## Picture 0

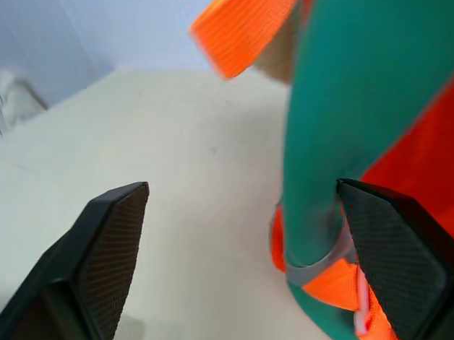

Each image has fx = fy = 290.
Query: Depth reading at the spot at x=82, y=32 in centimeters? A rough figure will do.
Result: 77 centimeters.
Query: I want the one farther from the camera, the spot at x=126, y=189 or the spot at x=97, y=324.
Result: The spot at x=126, y=189.
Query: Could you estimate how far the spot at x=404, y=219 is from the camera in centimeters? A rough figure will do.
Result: 7 centimeters.
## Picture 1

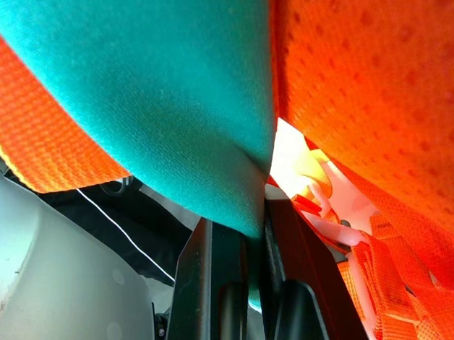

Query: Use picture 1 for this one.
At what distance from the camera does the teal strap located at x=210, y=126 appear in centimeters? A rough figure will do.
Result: 6 centimeters.
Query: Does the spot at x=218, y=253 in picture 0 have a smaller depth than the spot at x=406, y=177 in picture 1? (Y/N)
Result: N.
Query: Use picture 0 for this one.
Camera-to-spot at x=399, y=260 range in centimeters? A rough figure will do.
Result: 7 centimeters.
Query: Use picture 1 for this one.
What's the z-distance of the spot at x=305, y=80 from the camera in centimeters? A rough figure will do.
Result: 6 centimeters.
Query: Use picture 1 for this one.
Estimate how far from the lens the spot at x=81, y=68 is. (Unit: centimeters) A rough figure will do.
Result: 5 centimeters.
